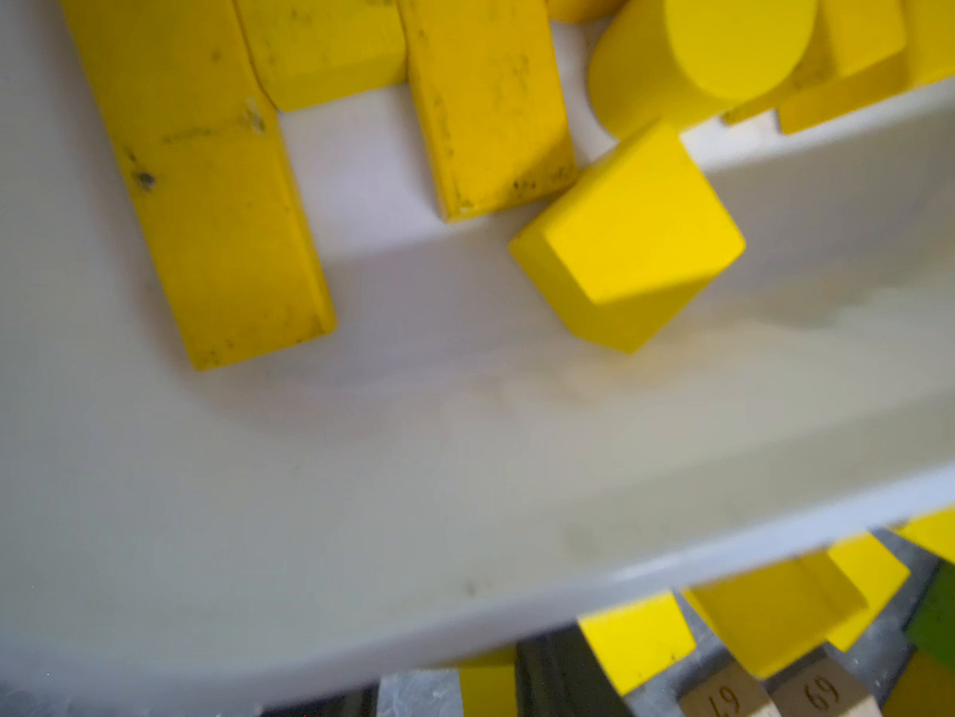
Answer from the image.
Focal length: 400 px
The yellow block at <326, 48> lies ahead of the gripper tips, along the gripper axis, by 30 mm.
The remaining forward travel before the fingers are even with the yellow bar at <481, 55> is 32 mm.
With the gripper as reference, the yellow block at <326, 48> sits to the left.
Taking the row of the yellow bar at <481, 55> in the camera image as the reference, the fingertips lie below it.
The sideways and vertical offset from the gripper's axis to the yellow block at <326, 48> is 23 mm left and 101 mm up.
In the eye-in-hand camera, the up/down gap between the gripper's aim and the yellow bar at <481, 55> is 101 mm up.
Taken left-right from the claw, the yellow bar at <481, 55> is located 7 mm right.
